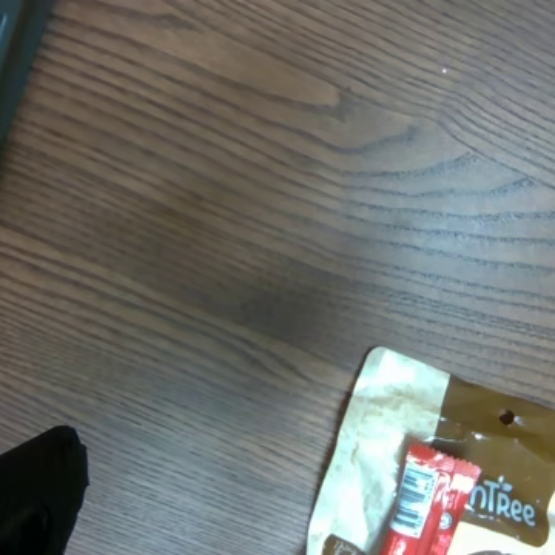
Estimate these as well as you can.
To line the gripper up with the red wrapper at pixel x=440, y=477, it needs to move 5 centimeters to the right.
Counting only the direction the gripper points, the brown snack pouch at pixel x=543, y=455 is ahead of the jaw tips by 12 centimeters.
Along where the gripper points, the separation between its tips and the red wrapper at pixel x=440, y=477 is 10 centimeters.
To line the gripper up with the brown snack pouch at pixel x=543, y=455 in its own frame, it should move 10 centimeters to the right and 12 centimeters down.
